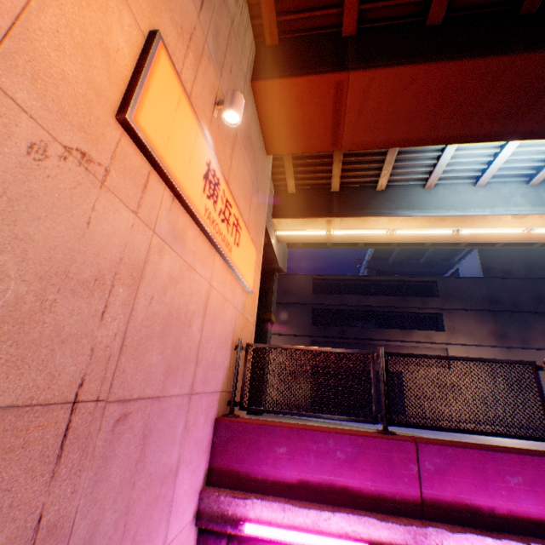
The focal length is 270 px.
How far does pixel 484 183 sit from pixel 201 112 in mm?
10903

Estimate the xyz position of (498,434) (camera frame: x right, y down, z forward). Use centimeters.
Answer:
(346, 248, 417)

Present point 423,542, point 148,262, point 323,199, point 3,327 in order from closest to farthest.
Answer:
point 3,327 → point 148,262 → point 423,542 → point 323,199

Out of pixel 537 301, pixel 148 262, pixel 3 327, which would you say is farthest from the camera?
pixel 537 301

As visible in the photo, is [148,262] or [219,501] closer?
[148,262]

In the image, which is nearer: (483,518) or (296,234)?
(483,518)

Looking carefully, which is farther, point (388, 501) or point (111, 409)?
point (388, 501)

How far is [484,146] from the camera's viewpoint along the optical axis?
9016mm

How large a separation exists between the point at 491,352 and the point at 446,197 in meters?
18.8

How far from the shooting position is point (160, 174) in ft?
8.82

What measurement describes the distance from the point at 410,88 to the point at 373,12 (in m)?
1.94

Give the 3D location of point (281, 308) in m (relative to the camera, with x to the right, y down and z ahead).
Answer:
(0.86, 3.47, 26.12)

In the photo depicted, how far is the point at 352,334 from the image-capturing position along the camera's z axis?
79.6 ft

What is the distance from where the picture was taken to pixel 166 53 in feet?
8.62

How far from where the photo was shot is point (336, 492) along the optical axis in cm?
372

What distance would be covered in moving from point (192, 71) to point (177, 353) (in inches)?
135

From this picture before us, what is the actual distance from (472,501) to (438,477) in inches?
16.5

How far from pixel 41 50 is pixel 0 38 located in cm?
23

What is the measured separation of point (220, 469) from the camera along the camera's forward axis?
403cm

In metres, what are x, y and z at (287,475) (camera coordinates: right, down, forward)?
(0.21, 2.89, 3.88)

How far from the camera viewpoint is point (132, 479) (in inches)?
94.0

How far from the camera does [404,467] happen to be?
3.71 meters

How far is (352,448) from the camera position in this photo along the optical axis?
388 centimetres
